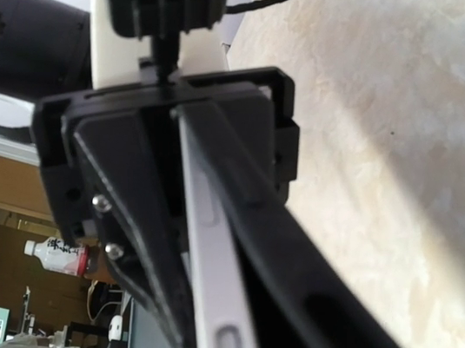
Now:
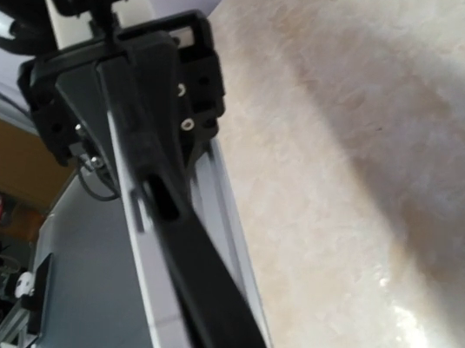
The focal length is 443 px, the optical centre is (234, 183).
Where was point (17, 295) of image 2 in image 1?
[109, 339]
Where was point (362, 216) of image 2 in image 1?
[378, 251]
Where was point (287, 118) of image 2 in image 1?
[304, 132]
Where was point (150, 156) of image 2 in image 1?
moved
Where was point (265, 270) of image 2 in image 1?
hidden
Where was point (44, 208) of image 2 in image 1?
hidden
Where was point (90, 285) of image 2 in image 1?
[160, 329]
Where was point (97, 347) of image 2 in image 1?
out of view
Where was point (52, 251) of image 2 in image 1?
hidden
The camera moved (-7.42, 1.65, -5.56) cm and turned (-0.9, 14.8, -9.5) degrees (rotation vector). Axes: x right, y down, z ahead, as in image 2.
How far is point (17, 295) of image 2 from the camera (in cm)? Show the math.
Same point in image 1: (109, 339)
Lens distortion: too large to triangulate
Estimated depth ≈ 80.9 cm
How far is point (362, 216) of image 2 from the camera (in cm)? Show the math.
Same point in image 1: (378, 251)
Lens distortion: too large to triangulate
Estimated depth ≈ 28.4 cm
